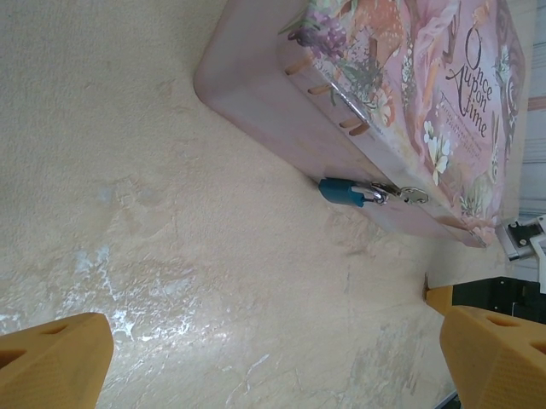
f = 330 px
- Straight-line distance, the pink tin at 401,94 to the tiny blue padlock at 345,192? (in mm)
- 75 mm
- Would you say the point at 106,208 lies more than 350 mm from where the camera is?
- nope
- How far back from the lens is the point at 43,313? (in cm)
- 14.3 cm
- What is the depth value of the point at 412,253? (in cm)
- 35.6 cm
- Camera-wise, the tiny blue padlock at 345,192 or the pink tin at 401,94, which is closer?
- the pink tin
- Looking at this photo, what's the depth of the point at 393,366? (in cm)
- 34.6 cm
